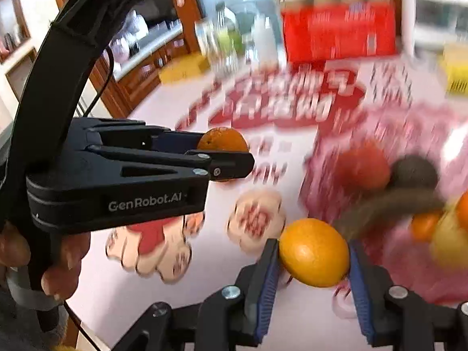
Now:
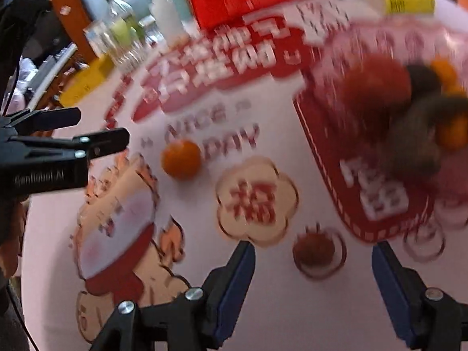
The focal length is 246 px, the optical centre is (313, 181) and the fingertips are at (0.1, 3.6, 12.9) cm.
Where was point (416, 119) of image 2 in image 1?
[369, 209]
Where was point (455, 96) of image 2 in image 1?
[437, 195]
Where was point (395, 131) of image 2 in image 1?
[348, 211]
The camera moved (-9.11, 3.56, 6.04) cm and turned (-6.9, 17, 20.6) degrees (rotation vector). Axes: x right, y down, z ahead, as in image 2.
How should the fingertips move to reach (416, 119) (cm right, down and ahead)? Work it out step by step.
Match in image 1: (369, 209)
Lens distortion: significant, but it mostly cancels in the depth
Without the rotation = (369, 209) rotated by (6.9, -17, -20.6) degrees = (297, 171)
Parallax in x = 297 - 416 = -119 px
Pixels from centre = 297 - 313 = -16 px
Depth = (focal length * move right - pixels from centre * move ahead) / parallax = (246 * (-9.11) - (-16) * 6.04) / (-119) = (-2241.06 - (-96.64)) / (-119) = -2144.42 / (-119) = 18.0 cm
Right of the camera ~ 8.2 cm
Down from the camera ~ -5.0 cm
Offset = (right, down, depth) - fingertips = (8.2, -5.0, 18.0) - (0.1, 3.6, 12.9) = (8.1, -8.6, 5.1) cm
Is that point where the fingertips would close? no
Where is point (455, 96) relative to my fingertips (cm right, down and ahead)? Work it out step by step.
Match in image 1: (437, 195)
Lens distortion: too large to triangulate
Depth ~ 18.7 cm
Right of the camera ~ 12.9 cm
Down from the camera ~ -7.7 cm
Offset = (right, down, depth) - fingertips = (12.9, -7.7, 18.7) - (0.1, 3.6, 12.9) = (12.8, -11.3, 5.8) cm
Is that point where the fingertips would close? no
